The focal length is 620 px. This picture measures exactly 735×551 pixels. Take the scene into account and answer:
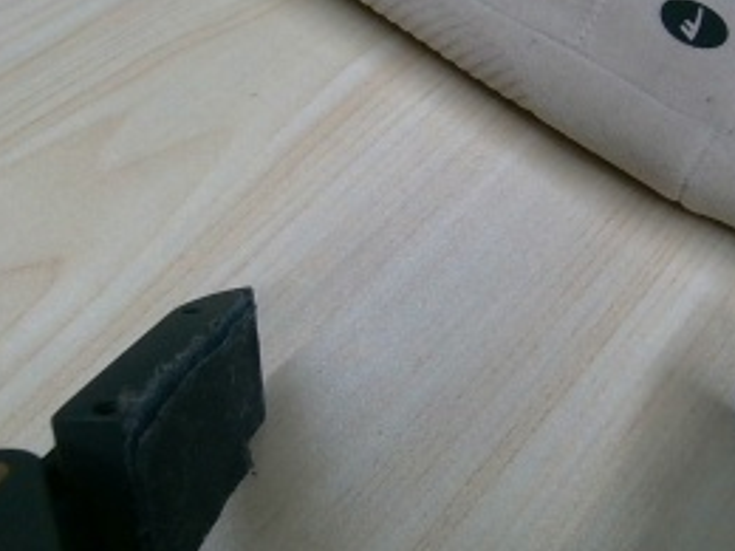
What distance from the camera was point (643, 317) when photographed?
4.23 inches

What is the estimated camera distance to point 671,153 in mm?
111

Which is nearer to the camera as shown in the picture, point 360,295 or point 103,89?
point 360,295

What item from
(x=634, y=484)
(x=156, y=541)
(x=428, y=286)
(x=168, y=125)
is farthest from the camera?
(x=168, y=125)

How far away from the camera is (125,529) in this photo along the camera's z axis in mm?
65

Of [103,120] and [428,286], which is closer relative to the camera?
[428,286]

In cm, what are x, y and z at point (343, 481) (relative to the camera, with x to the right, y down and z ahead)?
(-0.4, 3.4, 10.1)

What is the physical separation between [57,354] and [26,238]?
28 millimetres

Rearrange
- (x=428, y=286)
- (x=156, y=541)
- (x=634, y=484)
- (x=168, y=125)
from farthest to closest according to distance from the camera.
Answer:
1. (x=168, y=125)
2. (x=428, y=286)
3. (x=634, y=484)
4. (x=156, y=541)

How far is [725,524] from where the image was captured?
9.0 cm

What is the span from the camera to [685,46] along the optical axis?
0.391 feet

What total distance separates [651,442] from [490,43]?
86mm

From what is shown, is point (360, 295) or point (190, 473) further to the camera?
point (360, 295)

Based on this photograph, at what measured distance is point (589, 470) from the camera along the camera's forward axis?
0.316ft

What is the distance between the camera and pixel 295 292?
11.9 cm

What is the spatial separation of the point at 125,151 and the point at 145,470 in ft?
0.30

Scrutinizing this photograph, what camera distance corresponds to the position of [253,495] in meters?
0.10

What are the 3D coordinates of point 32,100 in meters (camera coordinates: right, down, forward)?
(-0.075, -0.039, 0.149)

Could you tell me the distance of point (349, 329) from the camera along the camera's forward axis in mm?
113

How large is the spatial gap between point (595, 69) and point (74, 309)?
111mm

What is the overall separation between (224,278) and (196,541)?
56 mm

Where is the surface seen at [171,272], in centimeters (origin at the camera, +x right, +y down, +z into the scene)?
(-3.7, 0.0, 12.4)

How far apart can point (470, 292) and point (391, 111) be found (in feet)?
0.16
